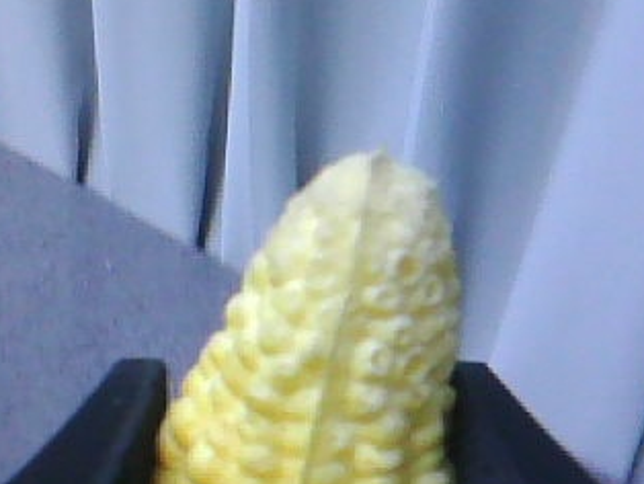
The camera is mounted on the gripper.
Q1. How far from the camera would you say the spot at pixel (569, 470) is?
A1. 9.3 centimeters.

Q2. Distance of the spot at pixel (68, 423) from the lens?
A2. The depth is 10.0 centimeters.

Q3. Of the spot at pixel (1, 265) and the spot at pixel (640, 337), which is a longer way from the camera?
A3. The spot at pixel (1, 265), by depth.

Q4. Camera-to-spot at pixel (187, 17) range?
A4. The spot at pixel (187, 17) sits about 68.3 centimeters away.

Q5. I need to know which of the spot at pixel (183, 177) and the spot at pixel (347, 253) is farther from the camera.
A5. The more distant is the spot at pixel (183, 177).

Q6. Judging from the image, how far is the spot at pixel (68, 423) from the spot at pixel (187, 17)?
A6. 61.1 centimeters or so.

